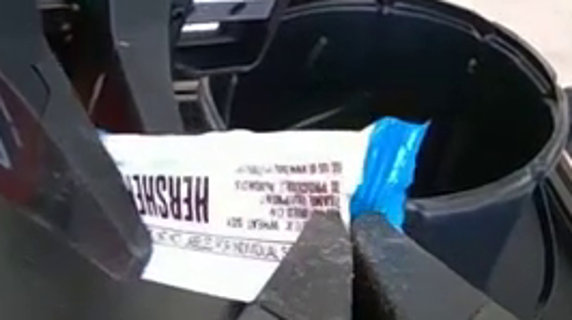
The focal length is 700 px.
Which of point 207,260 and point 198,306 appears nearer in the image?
point 207,260

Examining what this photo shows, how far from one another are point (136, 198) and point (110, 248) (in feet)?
0.04

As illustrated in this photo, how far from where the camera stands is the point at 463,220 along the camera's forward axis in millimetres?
280

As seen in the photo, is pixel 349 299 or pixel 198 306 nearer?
pixel 349 299

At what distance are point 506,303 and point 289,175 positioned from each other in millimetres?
312

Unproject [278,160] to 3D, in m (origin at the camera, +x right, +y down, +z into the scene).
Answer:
(-0.001, 0.000, 0.130)

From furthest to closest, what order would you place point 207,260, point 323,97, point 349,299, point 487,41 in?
point 323,97
point 487,41
point 207,260
point 349,299

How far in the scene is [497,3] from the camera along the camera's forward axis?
2458 millimetres

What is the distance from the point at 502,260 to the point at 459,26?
146mm

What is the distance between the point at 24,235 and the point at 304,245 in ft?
1.24

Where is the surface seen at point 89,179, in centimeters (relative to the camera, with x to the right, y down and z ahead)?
(-4.2, 0.4, 14.9)

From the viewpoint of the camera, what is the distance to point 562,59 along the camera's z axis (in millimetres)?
2185

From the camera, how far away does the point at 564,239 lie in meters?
0.44

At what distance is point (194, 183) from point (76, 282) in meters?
0.29

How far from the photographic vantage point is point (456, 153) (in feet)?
1.35

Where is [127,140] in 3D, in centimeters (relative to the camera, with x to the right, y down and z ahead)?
(-3.5, -0.4, 15.3)

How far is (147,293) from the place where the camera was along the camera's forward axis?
15.81 inches

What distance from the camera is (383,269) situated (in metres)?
0.08

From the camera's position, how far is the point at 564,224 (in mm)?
447

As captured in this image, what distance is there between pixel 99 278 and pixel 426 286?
1.170ft

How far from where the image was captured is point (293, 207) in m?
0.13

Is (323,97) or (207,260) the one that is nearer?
(207,260)

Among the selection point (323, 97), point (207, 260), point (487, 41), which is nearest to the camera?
point (207, 260)
